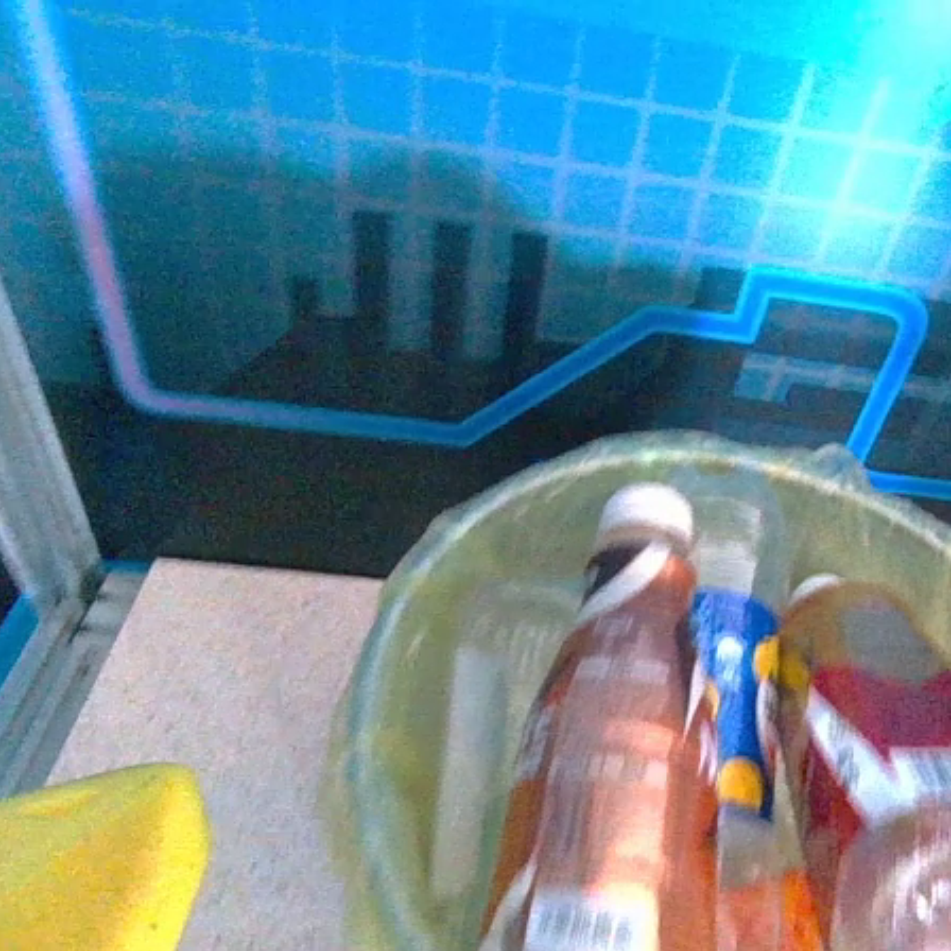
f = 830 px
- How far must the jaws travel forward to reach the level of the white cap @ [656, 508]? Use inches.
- That'd be 7.2 inches.
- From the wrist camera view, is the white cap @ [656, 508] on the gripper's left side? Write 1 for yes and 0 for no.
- 0
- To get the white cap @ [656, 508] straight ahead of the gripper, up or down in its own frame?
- In gripper coordinates, the vertical direction toward the white cap @ [656, 508] is down.
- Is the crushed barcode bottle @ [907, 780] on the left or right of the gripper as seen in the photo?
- Going by the photo, right.
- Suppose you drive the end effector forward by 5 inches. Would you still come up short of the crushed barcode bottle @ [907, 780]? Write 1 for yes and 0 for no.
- 0
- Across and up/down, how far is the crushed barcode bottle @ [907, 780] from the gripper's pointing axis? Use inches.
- It's 3.1 inches to the right and 3.5 inches down in the gripper's frame.
